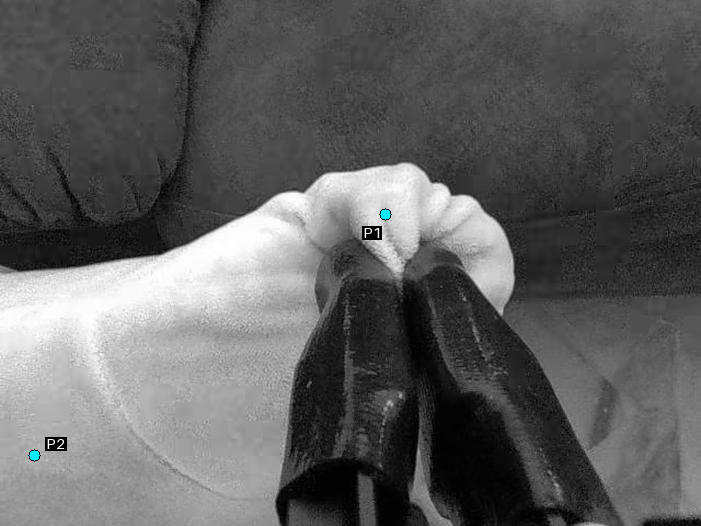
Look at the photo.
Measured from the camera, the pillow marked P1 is 9.1 cm away.
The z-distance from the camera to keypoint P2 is 13.2 cm.
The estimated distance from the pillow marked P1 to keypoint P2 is 12.9 cm.
